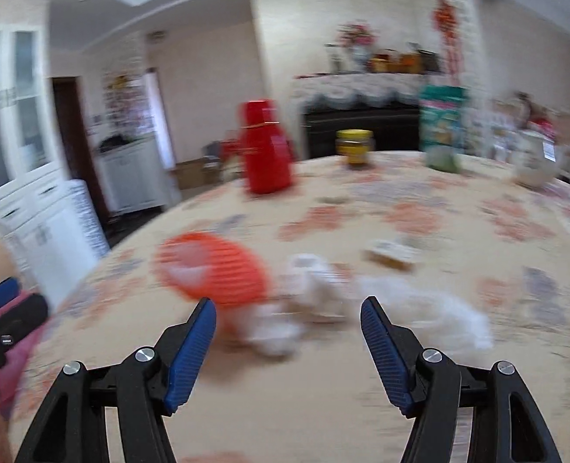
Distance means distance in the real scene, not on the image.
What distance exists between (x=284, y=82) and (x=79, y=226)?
2285mm

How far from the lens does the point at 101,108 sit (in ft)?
8.877

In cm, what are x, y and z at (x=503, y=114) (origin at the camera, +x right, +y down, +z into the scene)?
(262.4, -143.4, 218.4)

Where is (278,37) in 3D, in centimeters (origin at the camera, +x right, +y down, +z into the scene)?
(-7.8, -197.5, 220.3)

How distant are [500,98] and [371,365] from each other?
141.79 inches

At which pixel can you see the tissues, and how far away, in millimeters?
(312, 291), 257 millimeters

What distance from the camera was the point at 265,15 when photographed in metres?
2.086

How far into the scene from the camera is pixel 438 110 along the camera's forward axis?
0.602m

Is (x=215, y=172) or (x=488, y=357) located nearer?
(x=488, y=357)

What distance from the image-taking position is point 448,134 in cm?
58.8

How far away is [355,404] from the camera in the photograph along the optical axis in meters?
0.176

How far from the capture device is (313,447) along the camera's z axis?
0.148 meters

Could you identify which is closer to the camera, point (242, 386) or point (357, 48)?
point (242, 386)

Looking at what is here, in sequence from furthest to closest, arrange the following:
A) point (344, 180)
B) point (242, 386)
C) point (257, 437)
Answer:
point (344, 180)
point (242, 386)
point (257, 437)

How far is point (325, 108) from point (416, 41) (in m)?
1.419

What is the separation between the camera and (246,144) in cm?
63.8

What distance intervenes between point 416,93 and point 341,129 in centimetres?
88.5

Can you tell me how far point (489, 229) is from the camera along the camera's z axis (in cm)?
35.9

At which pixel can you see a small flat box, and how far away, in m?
(391, 254), 0.328 m
